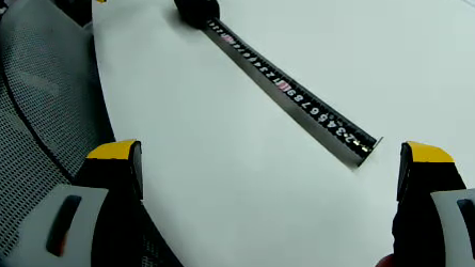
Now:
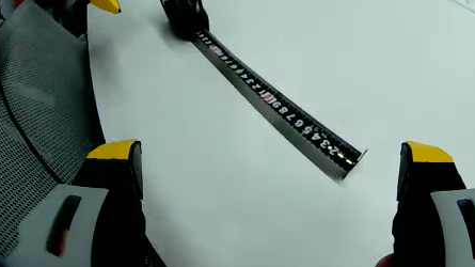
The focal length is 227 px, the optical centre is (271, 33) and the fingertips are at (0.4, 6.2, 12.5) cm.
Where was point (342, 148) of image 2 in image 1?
[357, 136]
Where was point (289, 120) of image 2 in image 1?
[305, 107]
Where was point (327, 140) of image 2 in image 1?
[342, 128]
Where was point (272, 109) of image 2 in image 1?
[287, 97]
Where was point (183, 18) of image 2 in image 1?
[192, 7]
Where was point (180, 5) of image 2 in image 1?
out of view
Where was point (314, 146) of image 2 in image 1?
[330, 134]
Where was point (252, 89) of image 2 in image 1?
[266, 77]
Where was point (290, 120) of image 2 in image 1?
[306, 107]
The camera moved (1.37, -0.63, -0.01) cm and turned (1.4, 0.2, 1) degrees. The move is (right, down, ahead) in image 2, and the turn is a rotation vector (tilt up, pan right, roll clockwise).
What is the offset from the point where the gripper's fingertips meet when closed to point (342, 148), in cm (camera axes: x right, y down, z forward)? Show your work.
Same point in image 1: (357, 136)
Lens distortion: too large to triangulate
Depth: about 15.9 cm
Right of the camera: about 5.7 cm
Down from the camera: about 9.2 cm
Offset = (right, down, depth) - fingertips = (5.7, 9.2, 15.9) - (0.4, 6.2, 12.5) = (5.3, 3.0, 3.4) cm
Between the fingers? no
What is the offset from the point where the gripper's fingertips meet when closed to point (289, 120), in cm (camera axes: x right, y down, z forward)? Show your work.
Same point in image 1: (305, 107)
Lens distortion: small
Corrected for the turn = (305, 107) rotated by (-1.4, -0.2, -1) degrees = (306, 113)
Parallax in x = 306 - 289 = 17 px
Pixels from centre = 306 - 271 = 35 px
Depth = (focal length * move right - pixels from centre * move ahead) / parallax = (227 * 1.37 - 35 * (-0.01)) / 17 = (310.99 - (-0.35)) / 17 = 311.34 / 17 = 18.3 cm
Right of the camera: about 1.6 cm
Down from the camera: about 7.4 cm
Offset = (right, down, depth) - fingertips = (1.6, 7.4, 18.3) - (0.4, 6.2, 12.5) = (1.2, 1.2, 5.8) cm
Between the fingers? no
